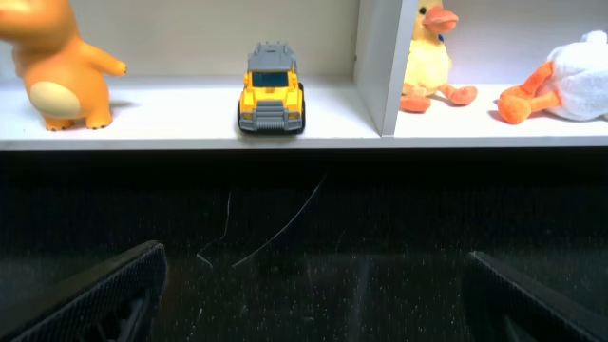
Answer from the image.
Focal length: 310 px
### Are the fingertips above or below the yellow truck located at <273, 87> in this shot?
below

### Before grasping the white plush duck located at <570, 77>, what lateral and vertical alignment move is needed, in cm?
right: 25.0 cm / up: 2.4 cm

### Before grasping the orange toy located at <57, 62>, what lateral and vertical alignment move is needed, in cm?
left: 22.4 cm / up: 4.1 cm

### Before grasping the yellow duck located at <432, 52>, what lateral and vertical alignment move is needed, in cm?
right: 13.0 cm / up: 4.1 cm

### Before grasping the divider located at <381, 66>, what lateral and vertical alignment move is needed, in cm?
right: 6.4 cm / up: 3.4 cm

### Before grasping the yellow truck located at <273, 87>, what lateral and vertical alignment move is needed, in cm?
left: 3.6 cm / up: 1.7 cm

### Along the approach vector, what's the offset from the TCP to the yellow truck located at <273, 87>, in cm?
21.4 cm

